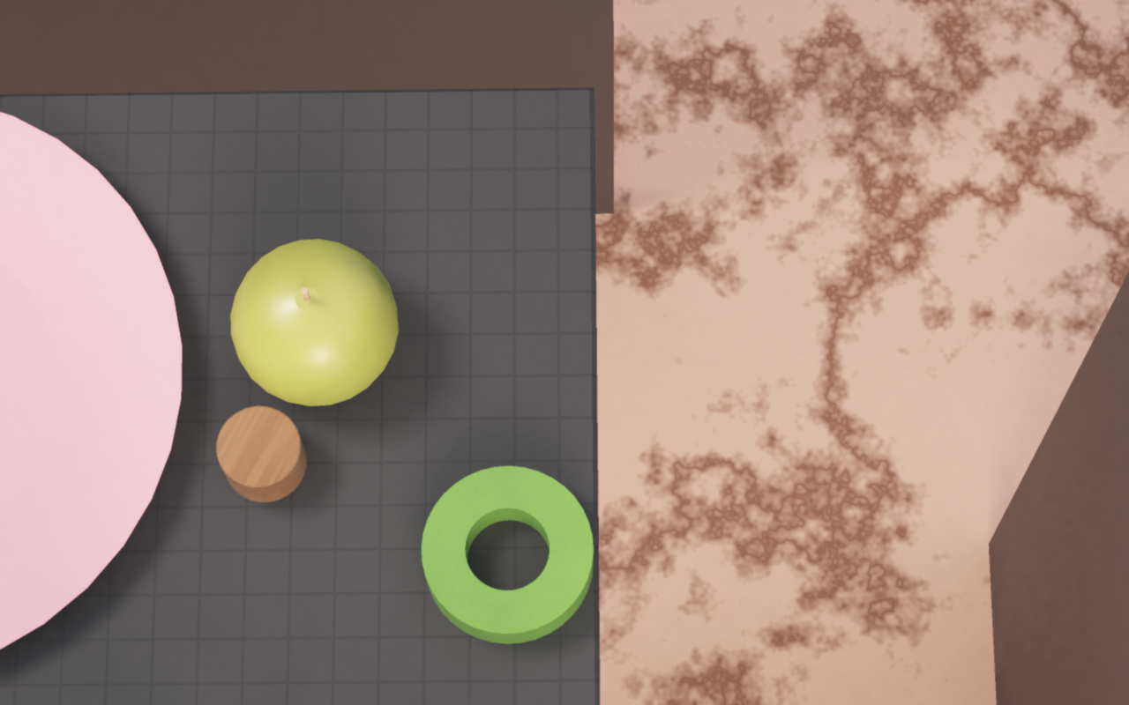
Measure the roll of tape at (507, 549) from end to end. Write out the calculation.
Actual span ≈ 6.7 cm
Edges: (507, 466), (507, 643)
Apparent span = 643 - 466 = 177 px
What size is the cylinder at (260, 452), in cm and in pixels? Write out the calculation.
Actual span ≈ 3.7 cm
Edges: (240, 411), (283, 497)
Apparent span = sqrt((283 - 240)^2 + (497 - 411)^2) = 96 px
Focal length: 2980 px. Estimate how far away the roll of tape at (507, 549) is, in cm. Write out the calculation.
Depth = focal length * actual span / apparent span = 2980 * 6.7 / 177 = 112.8 cm
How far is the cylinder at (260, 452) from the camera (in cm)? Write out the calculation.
Depth = focal length * actual span / apparent span = 2980 * 3.7 / 96 = 114.9 cm
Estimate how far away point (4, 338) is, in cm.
116.8
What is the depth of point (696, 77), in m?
2.11
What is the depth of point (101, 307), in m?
1.16
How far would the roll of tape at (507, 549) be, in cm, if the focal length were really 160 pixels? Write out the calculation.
Depth = focal length * actual span / apparent span = 160 * 6.7 / 177 = 6.1 cm
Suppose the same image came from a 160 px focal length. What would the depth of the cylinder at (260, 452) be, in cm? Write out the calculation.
Depth = focal length * actual span / apparent span = 160 * 3.7 / 96 = 6.2 cm
